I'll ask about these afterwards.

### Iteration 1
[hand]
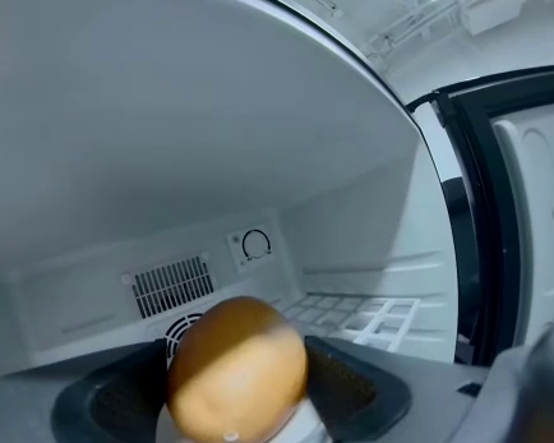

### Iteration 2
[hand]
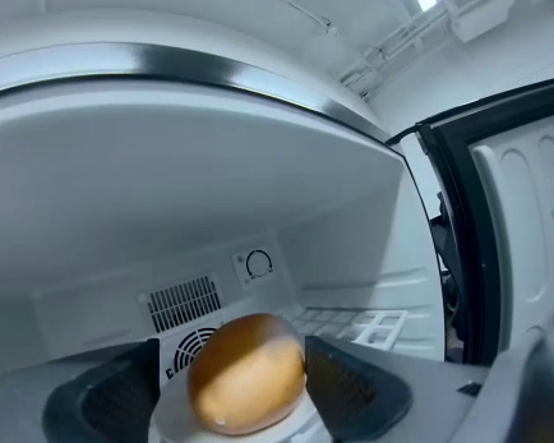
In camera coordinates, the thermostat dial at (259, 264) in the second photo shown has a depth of 0.289 m.
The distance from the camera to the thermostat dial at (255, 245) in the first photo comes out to 0.267 m.
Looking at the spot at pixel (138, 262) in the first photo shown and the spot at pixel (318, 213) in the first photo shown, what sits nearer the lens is the spot at pixel (138, 262) in the first photo shown.
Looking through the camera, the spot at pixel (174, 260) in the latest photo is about 0.208 m away.
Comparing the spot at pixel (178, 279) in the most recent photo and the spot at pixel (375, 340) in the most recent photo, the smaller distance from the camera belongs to the spot at pixel (375, 340) in the most recent photo.
